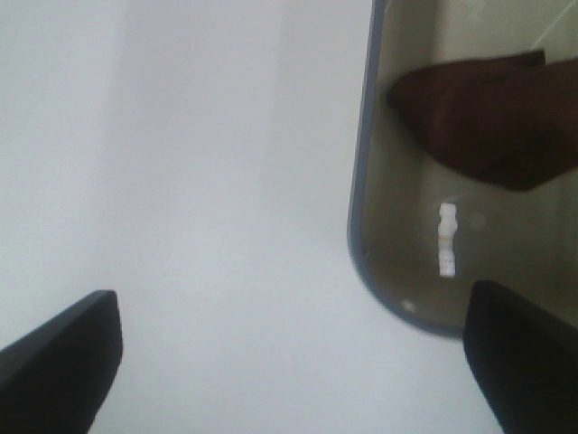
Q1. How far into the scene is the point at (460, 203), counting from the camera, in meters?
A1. 0.406 meters.

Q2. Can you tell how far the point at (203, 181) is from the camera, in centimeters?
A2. About 42.7 centimeters from the camera.

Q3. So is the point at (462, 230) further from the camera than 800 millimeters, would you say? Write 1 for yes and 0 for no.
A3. 0

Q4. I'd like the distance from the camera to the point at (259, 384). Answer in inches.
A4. It's roughly 15.9 inches from the lens.

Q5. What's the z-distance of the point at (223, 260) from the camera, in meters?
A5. Close to 0.417 meters.

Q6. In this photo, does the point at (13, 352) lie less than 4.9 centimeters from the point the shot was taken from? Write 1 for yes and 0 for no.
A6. 0

